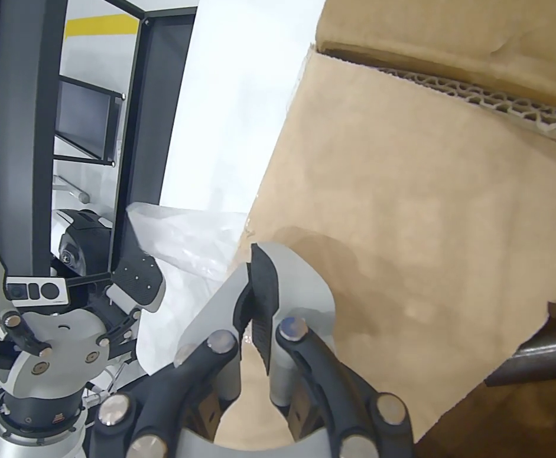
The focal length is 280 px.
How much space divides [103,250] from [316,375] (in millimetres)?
1363

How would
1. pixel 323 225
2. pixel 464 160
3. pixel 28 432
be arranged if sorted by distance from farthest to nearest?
pixel 28 432, pixel 323 225, pixel 464 160

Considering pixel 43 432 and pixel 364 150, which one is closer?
pixel 364 150

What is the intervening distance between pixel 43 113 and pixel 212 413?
1.565 ft

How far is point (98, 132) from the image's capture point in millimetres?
1335

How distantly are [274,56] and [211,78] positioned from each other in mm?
91

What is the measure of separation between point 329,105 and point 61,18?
452mm

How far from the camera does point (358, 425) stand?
59 millimetres

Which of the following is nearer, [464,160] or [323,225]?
[464,160]

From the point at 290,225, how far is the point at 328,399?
0.234 ft

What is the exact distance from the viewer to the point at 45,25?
1.145ft

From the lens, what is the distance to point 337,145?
0.355 ft

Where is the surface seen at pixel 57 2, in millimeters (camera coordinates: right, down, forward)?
(-282, -294, 346)

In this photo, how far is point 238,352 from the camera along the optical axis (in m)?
0.079

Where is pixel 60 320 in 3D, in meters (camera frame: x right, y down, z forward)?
(-0.168, 0.071, 0.204)

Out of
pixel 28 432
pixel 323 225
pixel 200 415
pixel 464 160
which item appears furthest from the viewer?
pixel 28 432

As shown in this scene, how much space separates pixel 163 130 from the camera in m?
0.744

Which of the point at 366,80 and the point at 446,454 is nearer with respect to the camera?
the point at 366,80

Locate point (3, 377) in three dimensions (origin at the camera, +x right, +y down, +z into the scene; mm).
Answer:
(-187, 101, 170)

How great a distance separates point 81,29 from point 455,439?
2254 millimetres

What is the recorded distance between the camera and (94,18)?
4.897 ft

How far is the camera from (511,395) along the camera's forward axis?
0.200 m

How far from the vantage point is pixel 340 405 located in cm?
6.2
